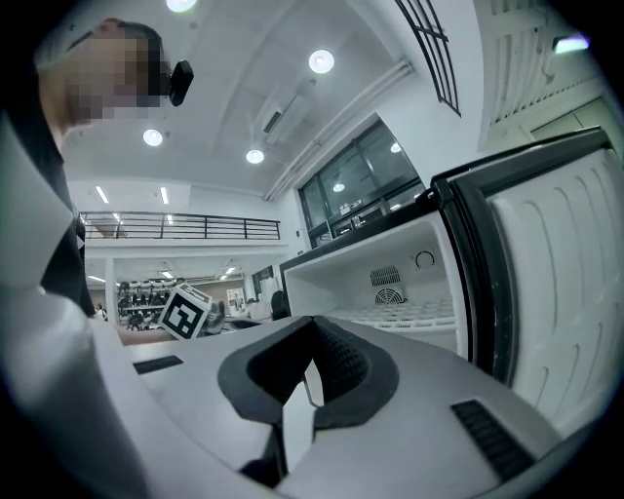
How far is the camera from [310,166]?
13.660ft

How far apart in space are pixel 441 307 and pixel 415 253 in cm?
14.9

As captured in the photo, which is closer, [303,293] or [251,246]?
[303,293]

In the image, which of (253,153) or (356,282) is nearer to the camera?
(356,282)

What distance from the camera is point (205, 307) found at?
0.17 metres

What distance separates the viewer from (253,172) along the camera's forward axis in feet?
14.24

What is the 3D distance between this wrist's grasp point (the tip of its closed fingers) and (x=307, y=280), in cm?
34.8

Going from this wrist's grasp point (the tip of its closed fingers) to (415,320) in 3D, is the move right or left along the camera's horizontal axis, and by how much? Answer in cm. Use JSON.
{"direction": "right", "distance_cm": 19.3}

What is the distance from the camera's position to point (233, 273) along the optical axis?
4639 mm

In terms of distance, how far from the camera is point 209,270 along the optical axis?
4.04 m

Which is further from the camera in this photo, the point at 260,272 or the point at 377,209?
the point at 260,272

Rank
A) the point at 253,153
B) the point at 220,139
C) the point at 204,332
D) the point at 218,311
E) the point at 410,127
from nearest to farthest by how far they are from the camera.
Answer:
the point at 204,332 → the point at 218,311 → the point at 410,127 → the point at 220,139 → the point at 253,153

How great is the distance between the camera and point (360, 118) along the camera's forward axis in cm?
296.2

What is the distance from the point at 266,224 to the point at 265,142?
2.65 meters

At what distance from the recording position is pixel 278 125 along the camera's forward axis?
10.207ft

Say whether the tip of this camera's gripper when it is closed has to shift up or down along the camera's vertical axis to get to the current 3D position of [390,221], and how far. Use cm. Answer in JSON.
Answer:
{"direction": "up", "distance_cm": 8.9}

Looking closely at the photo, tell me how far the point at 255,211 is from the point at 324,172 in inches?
105.38

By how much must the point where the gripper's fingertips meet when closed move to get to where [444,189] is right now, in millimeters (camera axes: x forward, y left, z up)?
(5, -135, 108)

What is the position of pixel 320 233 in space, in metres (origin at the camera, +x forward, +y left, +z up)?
(4.459, -0.215, 0.377)

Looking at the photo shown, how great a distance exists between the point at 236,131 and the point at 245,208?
2463 mm

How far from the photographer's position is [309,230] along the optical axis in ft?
15.30

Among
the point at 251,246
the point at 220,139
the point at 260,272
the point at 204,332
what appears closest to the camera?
the point at 204,332

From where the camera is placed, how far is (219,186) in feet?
14.05

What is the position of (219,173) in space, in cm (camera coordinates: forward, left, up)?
(390.3, 291.5, 224.7)

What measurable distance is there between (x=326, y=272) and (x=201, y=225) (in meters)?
4.72

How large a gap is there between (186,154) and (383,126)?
5.18 m

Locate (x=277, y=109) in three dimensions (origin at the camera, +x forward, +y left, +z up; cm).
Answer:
(255.8, 80.0, 304.7)
